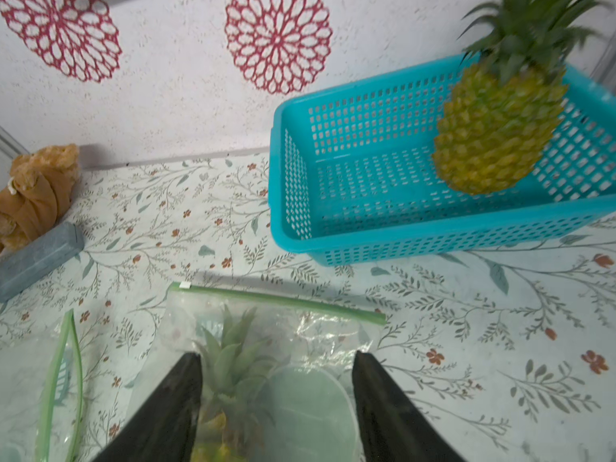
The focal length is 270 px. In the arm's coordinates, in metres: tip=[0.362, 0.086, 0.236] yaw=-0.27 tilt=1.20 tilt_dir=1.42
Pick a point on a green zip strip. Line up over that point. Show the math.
Green zip strip: pixel (370, 317)
Where the gripper would land: (343, 433)
Error right in the picture ≈ 0.045 m
Error up in the picture ≈ 0.091 m
Picture right, in the arm's axes = (cos(yaw), sin(yaw)) = (cos(-0.27), sin(-0.27)) = (0.964, -0.267)
Picture up, in the arm's axes = (-sin(yaw), cos(yaw)) = (0.267, 0.964)
Move = error right * picture right + error up * picture up = 0.045 * (0.964, -0.267) + 0.091 * (0.267, 0.964) = (0.068, 0.076) m
Target = tip + move = (0.362, 0.086) + (0.068, 0.076) = (0.430, 0.162) m
Length of the move = sqrt(0.068^2 + 0.076^2) = 0.102 m
Lined up before the move (within 0.02 m)? 0.102 >= 0.02, so no
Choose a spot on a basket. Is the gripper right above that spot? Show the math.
Basket: pixel (362, 203)
Where the gripper would land: (343, 433)
Error right in the picture ≈ 0.068 m
Error up in the picture ≈ 0.256 m
Picture right, in the arm's axes = (cos(yaw), sin(yaw)) = (cos(-0.27), sin(-0.27)) = (0.964, -0.267)
Picture up, in the arm's axes = (-sin(yaw), cos(yaw)) = (0.267, 0.964)
Move = error right * picture right + error up * picture up = 0.068 * (0.964, -0.267) + 0.256 * (0.267, 0.964) = (0.134, 0.229) m
Target = tip + move = (0.362, 0.086) + (0.134, 0.229) = (0.496, 0.315) m
Length of the move = sqrt(0.134^2 + 0.229^2) = 0.265 m
Lined up (within 0.02 m)? 0.265 >= 0.02, so no
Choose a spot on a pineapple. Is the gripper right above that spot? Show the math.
Pineapple: pixel (499, 123)
Where the gripper would land: (343, 433)
Error right in the picture ≈ 0.205 m
Error up in the picture ≈ 0.229 m
Picture right, in the arm's axes = (cos(yaw), sin(yaw)) = (cos(-0.27), sin(-0.27)) = (0.964, -0.267)
Picture up, in the arm's axes = (-sin(yaw), cos(yaw)) = (0.267, 0.964)
Move = error right * picture right + error up * picture up = 0.205 * (0.964, -0.267) + 0.229 * (0.267, 0.964) = (0.259, 0.166) m
Target = tip + move = (0.362, 0.086) + (0.259, 0.166) = (0.621, 0.252) m
Length of the move = sqrt(0.259^2 + 0.166^2) = 0.308 m
Lined up (within 0.02 m)? 0.308 >= 0.02, so no
